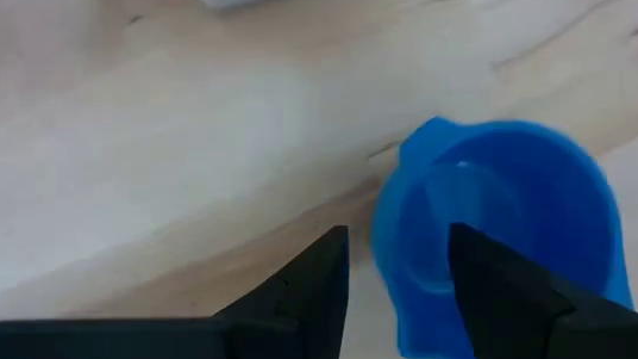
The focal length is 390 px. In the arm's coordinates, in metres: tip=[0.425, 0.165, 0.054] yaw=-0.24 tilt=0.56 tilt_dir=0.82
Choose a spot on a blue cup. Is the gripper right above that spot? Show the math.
Blue cup: pixel (500, 177)
Going straight down, the gripper lands at: (360, 237)
Error right in the image ≈ 0.047 m
Error up in the image ≈ 0.022 m
Image right, in the arm's axes = (cos(yaw), sin(yaw)) = (cos(-0.24), sin(-0.24)) = (0.971, -0.238)
Image up, in the arm's axes = (-sin(yaw), cos(yaw)) = (0.238, 0.971)
Move = error right × image right + error up × image up = 0.047 × (0.971, -0.238) + 0.022 × (0.238, 0.971) = (0.051, 0.010) m
New position = tip + move = (0.425, 0.165) + (0.051, 0.010) = (0.476, 0.175) m
Distance to move = √(0.051² + 0.010²) = 0.052 m
Lined up (within 0.02 m)? 0.052 ≥ 0.02, so no
